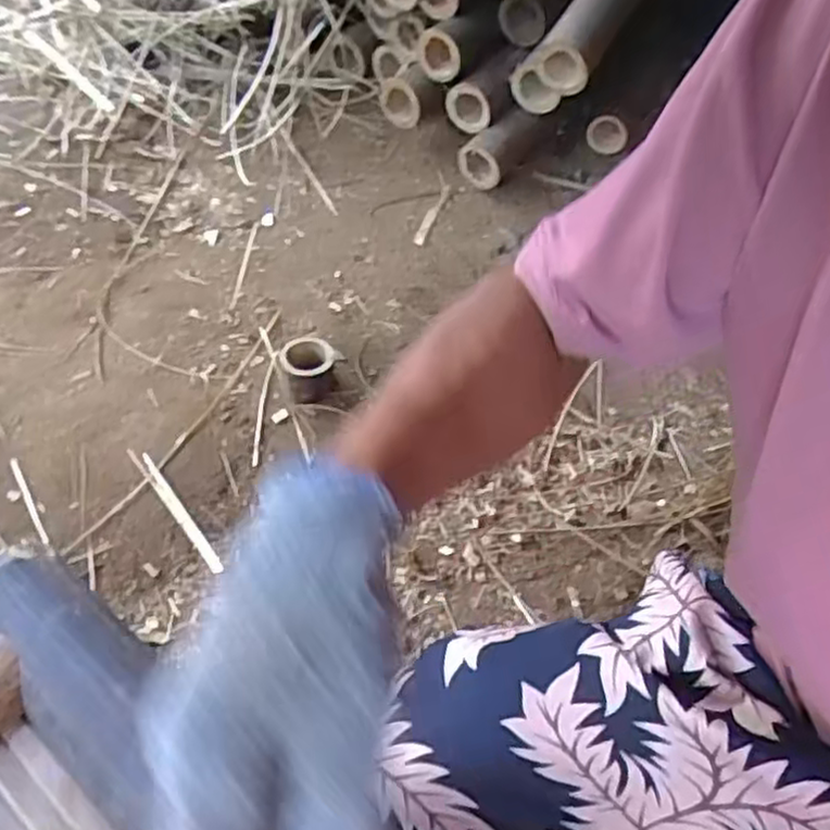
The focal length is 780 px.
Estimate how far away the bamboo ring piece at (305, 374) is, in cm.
99.5
